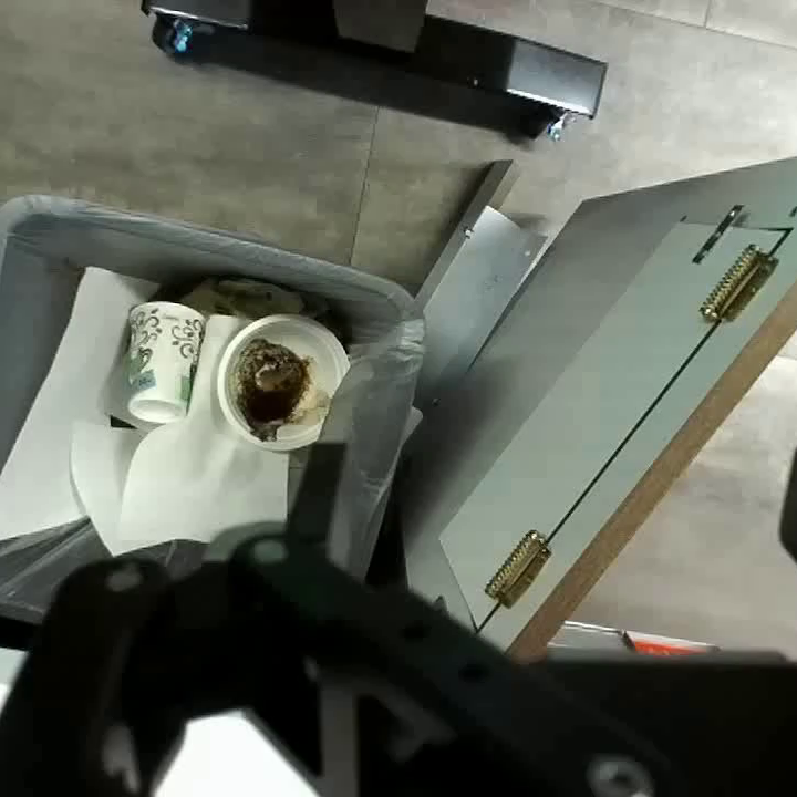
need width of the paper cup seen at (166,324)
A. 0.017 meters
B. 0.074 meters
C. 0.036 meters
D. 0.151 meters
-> B.
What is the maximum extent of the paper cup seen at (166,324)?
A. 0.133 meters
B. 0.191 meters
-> A.
